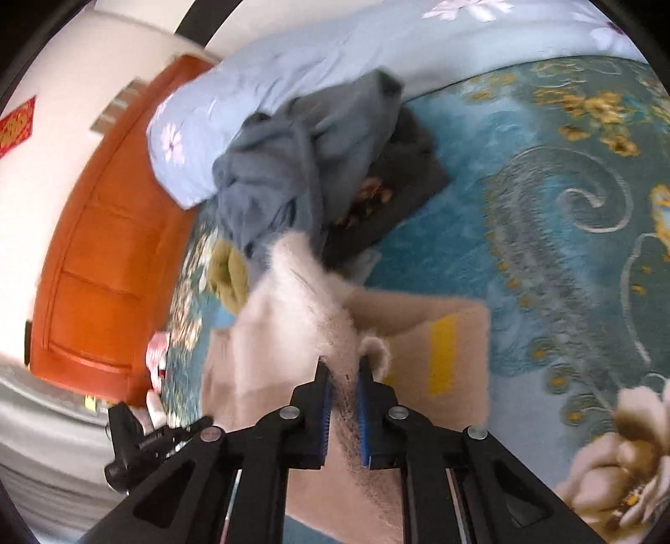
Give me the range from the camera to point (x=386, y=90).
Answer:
184 mm
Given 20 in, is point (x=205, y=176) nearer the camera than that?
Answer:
No
